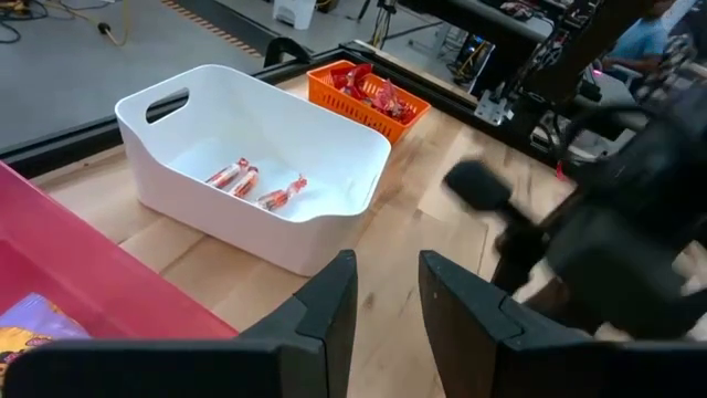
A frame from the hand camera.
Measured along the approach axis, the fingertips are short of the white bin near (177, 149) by 0.233 m.
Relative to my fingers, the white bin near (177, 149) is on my left.
